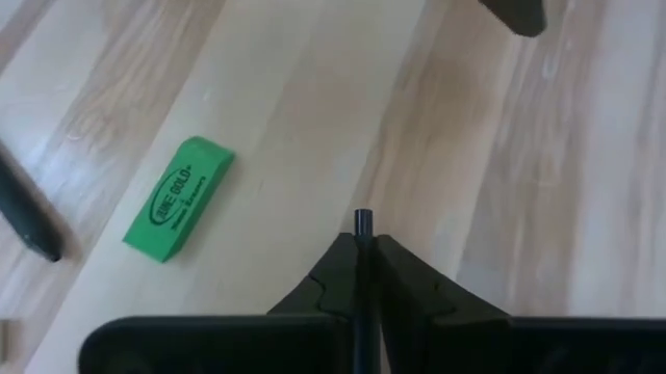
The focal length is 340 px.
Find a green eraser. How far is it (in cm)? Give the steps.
Location: (164, 221)
Edges: (146, 253), (211, 142)
Apparent size = sqrt((211 - 146)^2 + (253 - 142)^2) = 129 px
Physical size: about 4.8 cm
Distance from the camera = focal length * physical size / apparent size = 340 * 4.8 / 129 = 12.7 cm
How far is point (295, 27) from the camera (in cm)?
15.4
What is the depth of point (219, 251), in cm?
12.6
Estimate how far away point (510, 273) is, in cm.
11.5
